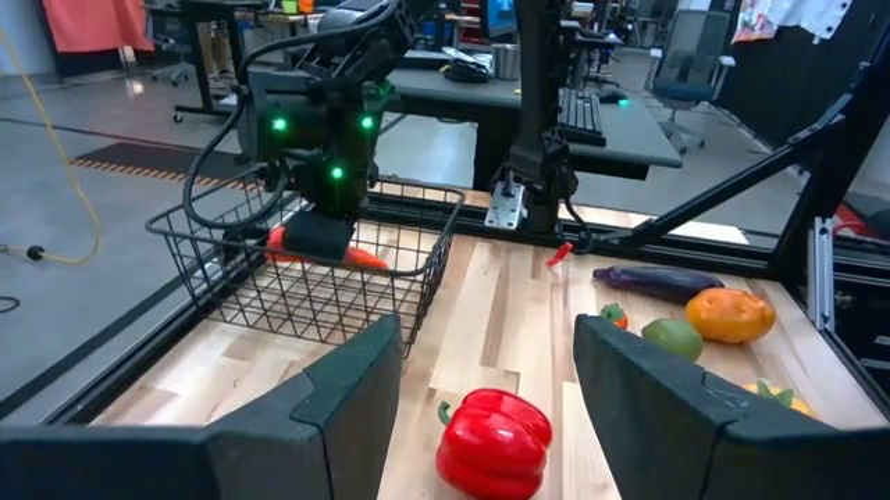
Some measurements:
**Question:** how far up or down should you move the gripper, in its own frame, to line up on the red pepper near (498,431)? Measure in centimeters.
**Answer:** down 17.6 centimeters

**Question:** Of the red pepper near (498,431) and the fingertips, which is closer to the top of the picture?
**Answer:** the fingertips

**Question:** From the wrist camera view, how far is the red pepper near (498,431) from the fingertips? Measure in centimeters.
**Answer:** 24.3 centimeters

